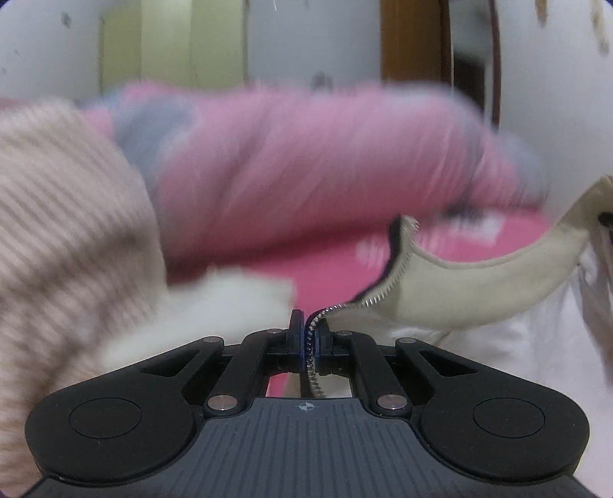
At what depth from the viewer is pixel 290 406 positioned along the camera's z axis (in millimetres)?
63

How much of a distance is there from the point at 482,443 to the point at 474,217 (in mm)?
658

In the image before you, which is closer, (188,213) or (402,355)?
(402,355)

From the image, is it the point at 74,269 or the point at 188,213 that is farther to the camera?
the point at 188,213

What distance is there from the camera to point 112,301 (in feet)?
0.632

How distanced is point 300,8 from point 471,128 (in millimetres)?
1885

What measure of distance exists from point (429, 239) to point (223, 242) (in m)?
0.348

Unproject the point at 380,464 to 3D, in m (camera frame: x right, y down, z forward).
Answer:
(0.014, 0.041, 0.044)

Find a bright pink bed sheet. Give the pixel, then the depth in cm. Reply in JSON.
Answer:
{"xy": [333, 261], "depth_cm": 41.7}

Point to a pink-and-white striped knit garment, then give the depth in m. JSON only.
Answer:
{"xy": [61, 238], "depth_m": 0.138}

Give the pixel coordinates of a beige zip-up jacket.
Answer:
(456, 291)

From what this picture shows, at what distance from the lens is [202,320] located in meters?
0.228

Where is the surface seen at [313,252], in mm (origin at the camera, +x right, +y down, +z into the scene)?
(9, -3, 417)

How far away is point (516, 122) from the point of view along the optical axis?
1291 millimetres

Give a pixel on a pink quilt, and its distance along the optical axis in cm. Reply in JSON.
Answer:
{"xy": [307, 161], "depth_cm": 32.8}

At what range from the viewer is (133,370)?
0.070m

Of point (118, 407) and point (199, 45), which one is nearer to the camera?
point (118, 407)

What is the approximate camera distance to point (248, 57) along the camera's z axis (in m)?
1.624

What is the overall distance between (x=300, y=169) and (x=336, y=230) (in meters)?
0.115

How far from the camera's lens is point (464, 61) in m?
1.754

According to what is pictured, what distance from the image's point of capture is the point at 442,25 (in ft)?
5.513
